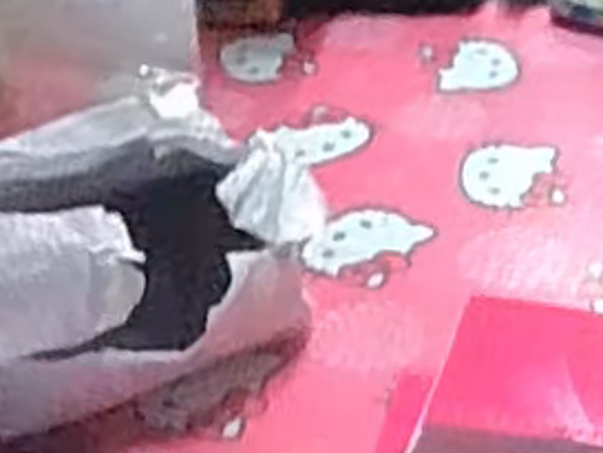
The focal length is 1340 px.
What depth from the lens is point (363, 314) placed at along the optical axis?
80.0 cm

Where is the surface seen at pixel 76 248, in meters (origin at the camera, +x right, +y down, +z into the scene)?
(-0.108, 0.011, 0.657)

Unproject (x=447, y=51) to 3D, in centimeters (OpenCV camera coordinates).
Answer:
(11.6, -13.9, 106.7)

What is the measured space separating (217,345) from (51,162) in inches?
5.41

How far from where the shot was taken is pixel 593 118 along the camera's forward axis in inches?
38.03

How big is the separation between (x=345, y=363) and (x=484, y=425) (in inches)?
9.03

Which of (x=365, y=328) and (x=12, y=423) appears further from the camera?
(x=365, y=328)

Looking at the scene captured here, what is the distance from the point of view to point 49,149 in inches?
29.30

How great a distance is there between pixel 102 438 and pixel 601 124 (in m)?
0.44

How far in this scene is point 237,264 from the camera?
0.72m

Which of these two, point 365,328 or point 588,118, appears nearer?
point 365,328

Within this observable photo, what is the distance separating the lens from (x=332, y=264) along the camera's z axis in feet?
2.79

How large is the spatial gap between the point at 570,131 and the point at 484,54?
0.14m

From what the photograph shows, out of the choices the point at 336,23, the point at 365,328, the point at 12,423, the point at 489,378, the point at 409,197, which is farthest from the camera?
the point at 336,23

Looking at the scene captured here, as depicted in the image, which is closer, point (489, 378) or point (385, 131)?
point (489, 378)

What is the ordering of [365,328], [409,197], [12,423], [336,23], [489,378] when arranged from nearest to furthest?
[489,378] → [12,423] → [365,328] → [409,197] → [336,23]

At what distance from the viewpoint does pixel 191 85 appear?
31.65 inches

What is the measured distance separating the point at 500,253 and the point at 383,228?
8.1 cm

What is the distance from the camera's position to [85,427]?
0.74m

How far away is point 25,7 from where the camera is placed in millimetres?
910

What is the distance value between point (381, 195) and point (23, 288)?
31.7 centimetres

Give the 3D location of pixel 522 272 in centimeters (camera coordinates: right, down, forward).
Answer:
(13.6, 2.9, 82.1)

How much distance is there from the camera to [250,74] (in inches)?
42.41
